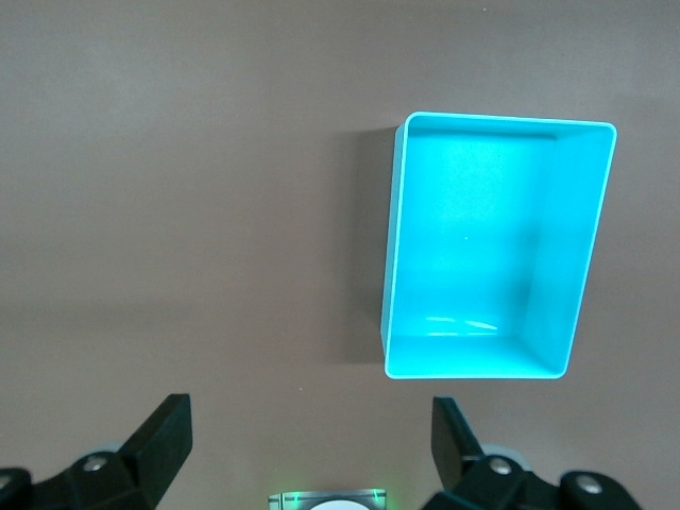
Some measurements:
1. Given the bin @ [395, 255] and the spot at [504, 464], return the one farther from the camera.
Farther: the bin @ [395, 255]
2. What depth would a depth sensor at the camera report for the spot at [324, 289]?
587 mm, roughly.
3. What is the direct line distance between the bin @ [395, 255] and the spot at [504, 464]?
It comes to 384 mm.
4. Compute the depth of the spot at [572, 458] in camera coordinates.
Depth: 691 mm.
